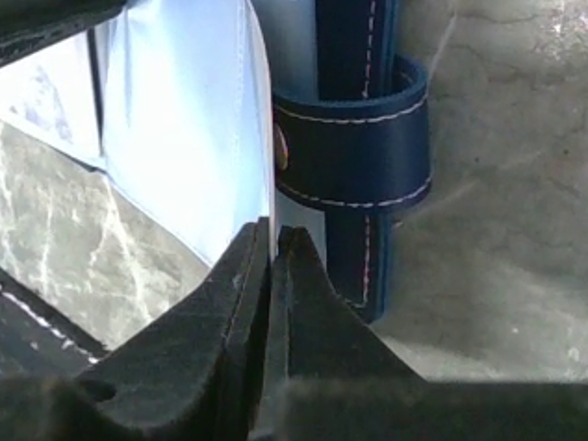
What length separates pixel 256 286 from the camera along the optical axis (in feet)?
0.363

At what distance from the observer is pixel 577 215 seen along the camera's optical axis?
13.5 cm

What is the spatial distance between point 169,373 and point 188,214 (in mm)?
117

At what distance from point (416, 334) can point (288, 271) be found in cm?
6.7

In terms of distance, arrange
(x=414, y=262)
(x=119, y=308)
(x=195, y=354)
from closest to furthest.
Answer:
(x=195, y=354), (x=414, y=262), (x=119, y=308)

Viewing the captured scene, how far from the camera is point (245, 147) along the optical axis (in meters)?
0.169

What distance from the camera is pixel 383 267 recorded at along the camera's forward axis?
163mm

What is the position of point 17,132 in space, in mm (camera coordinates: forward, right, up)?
(269, -92, 30)

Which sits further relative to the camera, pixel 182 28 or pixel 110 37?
pixel 110 37

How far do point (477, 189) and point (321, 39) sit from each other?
1.57 inches

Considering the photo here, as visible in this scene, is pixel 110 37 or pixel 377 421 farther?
pixel 110 37

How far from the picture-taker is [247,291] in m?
0.108

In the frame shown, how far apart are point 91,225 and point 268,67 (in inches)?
4.89

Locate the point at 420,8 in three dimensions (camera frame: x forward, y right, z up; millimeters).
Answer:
(138, 22, 37)

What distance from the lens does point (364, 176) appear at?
0.143 meters

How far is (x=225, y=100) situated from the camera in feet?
0.558

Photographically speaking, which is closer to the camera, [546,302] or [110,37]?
[546,302]

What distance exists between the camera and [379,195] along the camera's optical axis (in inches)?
5.69

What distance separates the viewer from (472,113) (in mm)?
141

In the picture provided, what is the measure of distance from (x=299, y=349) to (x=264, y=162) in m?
0.070

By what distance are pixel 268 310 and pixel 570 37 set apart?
0.063m

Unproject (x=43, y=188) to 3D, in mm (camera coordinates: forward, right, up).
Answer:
(273, -85, 11)

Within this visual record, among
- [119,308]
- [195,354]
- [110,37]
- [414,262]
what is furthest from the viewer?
[119,308]
